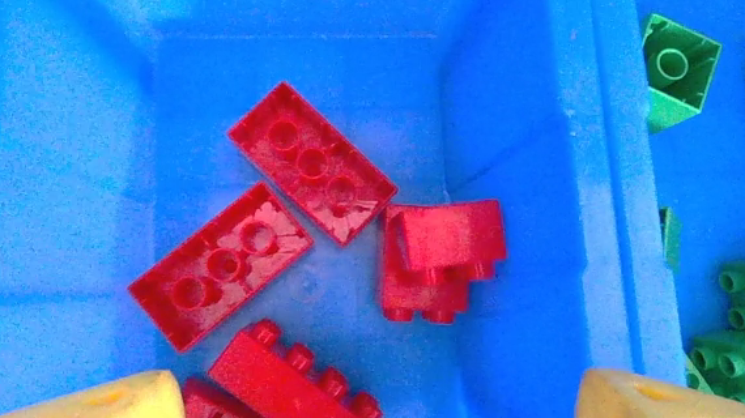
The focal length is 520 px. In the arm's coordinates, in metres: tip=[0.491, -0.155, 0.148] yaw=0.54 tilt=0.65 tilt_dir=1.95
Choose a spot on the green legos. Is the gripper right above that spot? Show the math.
Green legos: at (743, 352)
Spot straight below the gripper: (343, 346)
Error right in the image ~ 0.154 m
Error up in the image ~ -0.004 m
Image right, in the arm's axes = (cos(yaw), sin(yaw)) = (cos(0.54), sin(0.54)) = (0.858, 0.514)
Image up, in the arm's axes = (-sin(yaw), cos(yaw)) = (-0.514, 0.858)
Move = error right * image right + error up * image up = 0.154 * (0.858, 0.514) + (-0.004) * (-0.514, 0.858) = (0.134, 0.076) m
Target = tip + move = (0.491, -0.155) + (0.134, 0.076) = (0.625, -0.079) m
Distance to move = sqrt(0.134**2 + 0.076**2) = 0.154 m
Lined up (within 0.02 m)? 0.154 >= 0.02, so no
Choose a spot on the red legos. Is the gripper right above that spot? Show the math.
Red legos: at (311, 162)
Spot straight below the gripper: (343, 346)
Error right in the image ~ -0.015 m
Error up in the image ~ 0.073 m
Image right, in the arm's axes = (cos(yaw), sin(yaw)) = (cos(0.54), sin(0.54)) = (0.858, 0.514)
Image up, in the arm's axes = (-sin(yaw), cos(yaw)) = (-0.514, 0.858)
Move = error right * image right + error up * image up = -0.015 * (0.858, 0.514) + 0.073 * (-0.514, 0.858) = (-0.050, 0.055) m
Target = tip + move = (0.491, -0.155) + (-0.050, 0.055) = (0.441, -0.100) m
Distance to move = sqrt((-0.050)**2 + 0.055**2) = 0.074 m
Lined up (within 0.02 m)? 0.074 >= 0.02, so no
